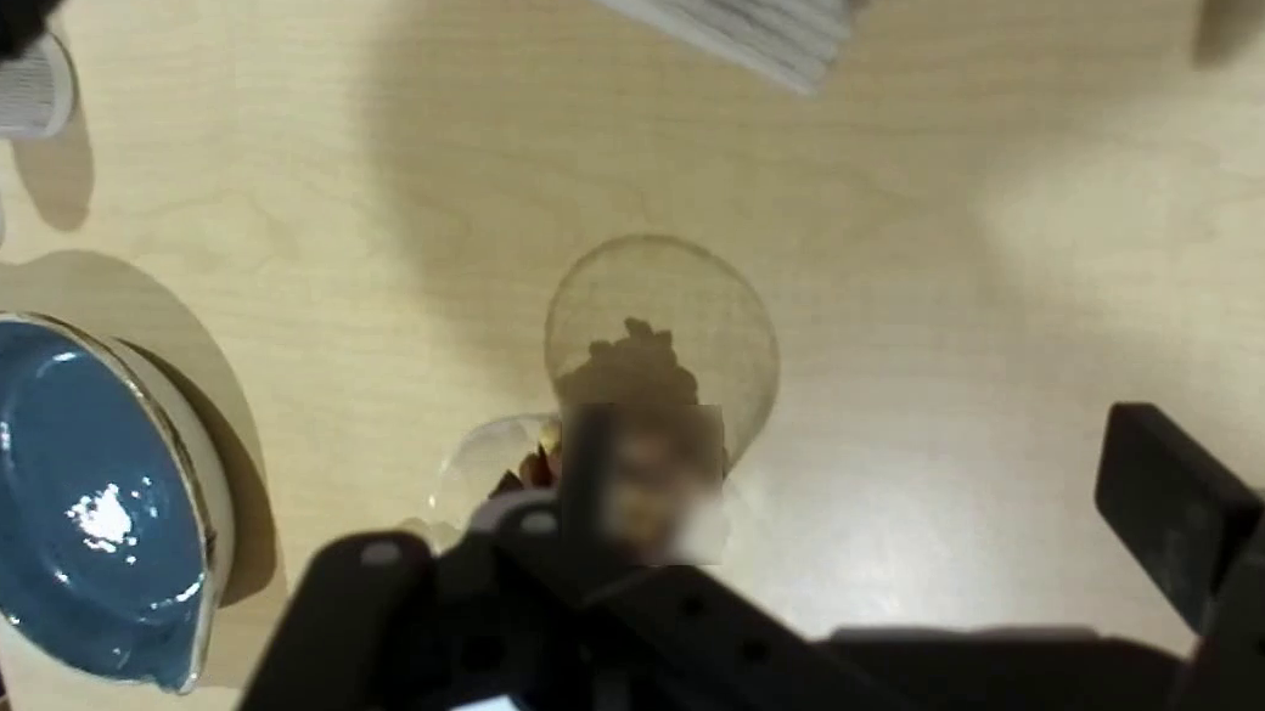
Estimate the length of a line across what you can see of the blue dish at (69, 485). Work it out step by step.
Actual span ≈ 18.2 cm
Opposite edges: (1, 316), (166, 688)
Apparent span = √((166 - 1)² + (688 - 316)²) = 407 px
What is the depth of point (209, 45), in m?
0.359
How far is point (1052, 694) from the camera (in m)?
0.088
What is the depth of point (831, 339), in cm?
29.9
